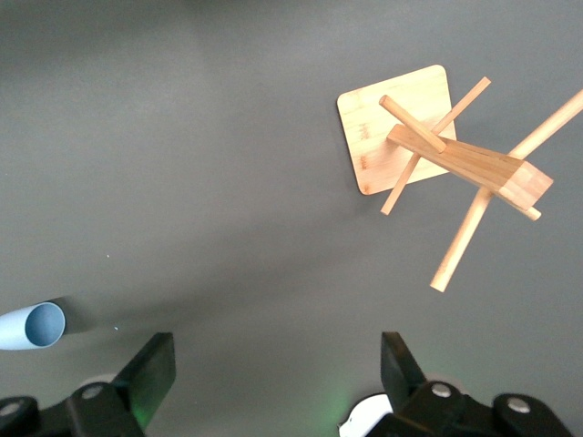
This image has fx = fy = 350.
How far off is the point at (18, 283) from whoever took this picture (centimetres)? No need to be exact. Just the number.
Answer: 64
Give the depth of the point at (446, 56) relative to the camera. (Unit: centimetres) No need to be exact. Just the number.
Answer: 50
need distance the point at (539, 17) to the point at (18, 283)
(Unit: centimetres) No need to be exact. Just the number.
Answer: 95
Would you say the point at (274, 253) sits under 100 centimeters away from the camera? Return a boolean.
Answer: true
Estimate the distance from the camera to the point at (196, 387). (Unit: centimetres) No need to be exact. Just the number.
Answer: 71
How far is the point at (539, 17) from where the picture was taken (centimetres)? No need to be exact. Just the number.
Answer: 49
Guess how far the point at (353, 391) is from the lens. (Unit: centimetres) No need to be exact. Just the number.
Answer: 70
depth from camera for the point at (322, 157)
(Unit: centimetres) No need to be exact. Just the number.
Answer: 55
